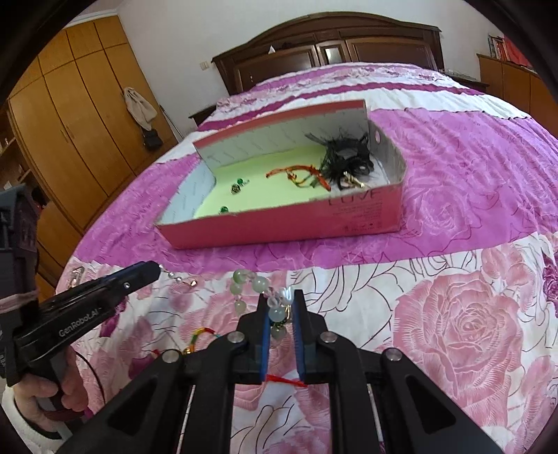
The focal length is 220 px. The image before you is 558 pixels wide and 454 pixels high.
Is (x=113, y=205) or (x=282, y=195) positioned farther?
(x=113, y=205)

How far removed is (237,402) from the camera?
0.119 m

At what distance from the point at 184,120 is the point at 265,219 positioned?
2.440m

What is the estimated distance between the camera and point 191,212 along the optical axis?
0.302m

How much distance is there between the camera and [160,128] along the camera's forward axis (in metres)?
1.845

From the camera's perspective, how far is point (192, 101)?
1754mm

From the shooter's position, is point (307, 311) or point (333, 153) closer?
point (307, 311)

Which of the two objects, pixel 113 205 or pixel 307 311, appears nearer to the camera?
pixel 307 311

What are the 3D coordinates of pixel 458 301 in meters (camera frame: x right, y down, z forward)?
(0.132, 0.043, 0.112)

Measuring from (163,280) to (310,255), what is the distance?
177mm

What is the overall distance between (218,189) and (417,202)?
29.2cm

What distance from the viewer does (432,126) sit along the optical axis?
275 millimetres

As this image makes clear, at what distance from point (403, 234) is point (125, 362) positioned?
31.1cm

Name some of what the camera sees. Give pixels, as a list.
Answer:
- pale green bead bracelet (256, 285)

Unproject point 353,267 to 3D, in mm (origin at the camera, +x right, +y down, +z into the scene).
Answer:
(61, 20, 167)

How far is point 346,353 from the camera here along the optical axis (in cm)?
6.5

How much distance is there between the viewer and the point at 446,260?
136 millimetres

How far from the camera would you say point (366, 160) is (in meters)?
0.229
